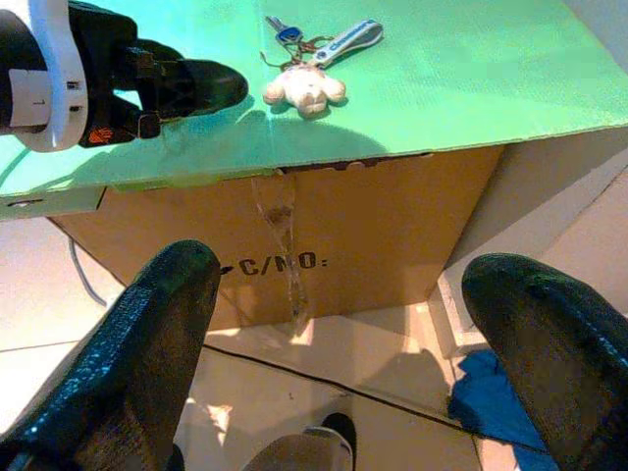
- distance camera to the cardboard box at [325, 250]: 55 cm.
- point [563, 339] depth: 7 cm.
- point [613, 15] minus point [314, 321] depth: -50 cm.
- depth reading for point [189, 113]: 23 cm.
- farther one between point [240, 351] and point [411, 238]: Point [240, 351].
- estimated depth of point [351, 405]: 71 cm.
